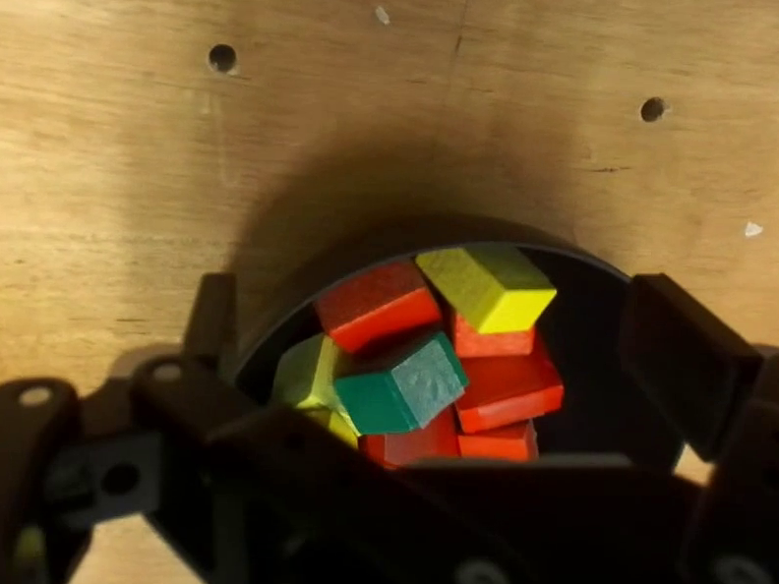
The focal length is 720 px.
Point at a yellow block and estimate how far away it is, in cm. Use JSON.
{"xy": [486, 276], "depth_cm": 23.2}
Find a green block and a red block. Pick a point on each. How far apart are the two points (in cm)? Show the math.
Green block: at (398, 386), depth ≈ 24.6 cm
Red block: at (381, 306), depth ≈ 24.7 cm
Gap across the image ≈ 2.8 cm
Depth gap = 24.7 - 24.6 = 0.1 cm
Total distance = √(gap across the image² + depth gap²) = √(2.8² + 0.1²) = 2.8 cm
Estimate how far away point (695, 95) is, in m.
0.268
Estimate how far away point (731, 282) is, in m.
0.309
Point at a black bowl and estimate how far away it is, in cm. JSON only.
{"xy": [608, 421], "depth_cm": 29.0}
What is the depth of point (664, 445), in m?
0.272
